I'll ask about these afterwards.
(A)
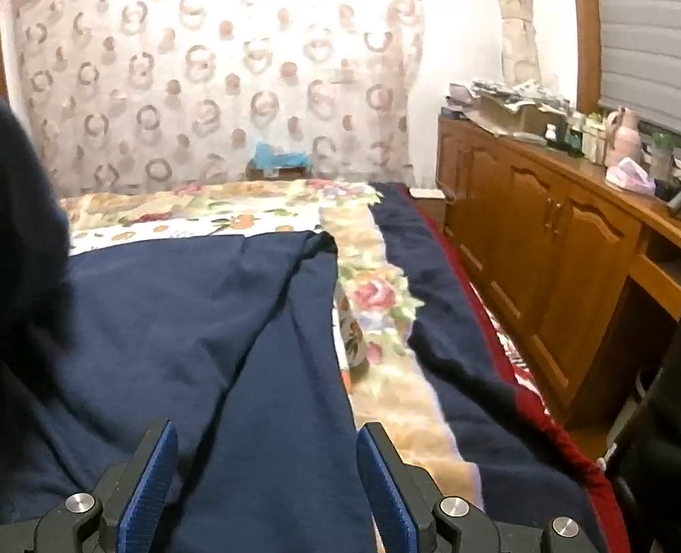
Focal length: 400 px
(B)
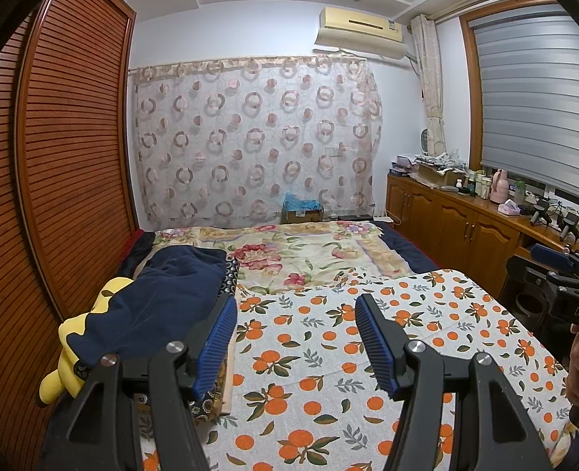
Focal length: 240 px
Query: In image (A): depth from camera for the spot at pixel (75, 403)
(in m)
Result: 0.167 m.
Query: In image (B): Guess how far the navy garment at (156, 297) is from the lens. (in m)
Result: 0.266 m.
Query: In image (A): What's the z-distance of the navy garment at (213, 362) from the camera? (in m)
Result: 0.199 m.
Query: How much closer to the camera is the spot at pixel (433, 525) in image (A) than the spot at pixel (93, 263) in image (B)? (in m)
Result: 0.660 m.
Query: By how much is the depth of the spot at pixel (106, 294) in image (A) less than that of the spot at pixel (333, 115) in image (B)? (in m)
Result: 1.667 m.
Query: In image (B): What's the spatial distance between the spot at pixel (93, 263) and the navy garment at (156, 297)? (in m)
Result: 0.766 m.
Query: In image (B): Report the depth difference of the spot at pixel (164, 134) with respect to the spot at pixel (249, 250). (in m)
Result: 0.506 m.
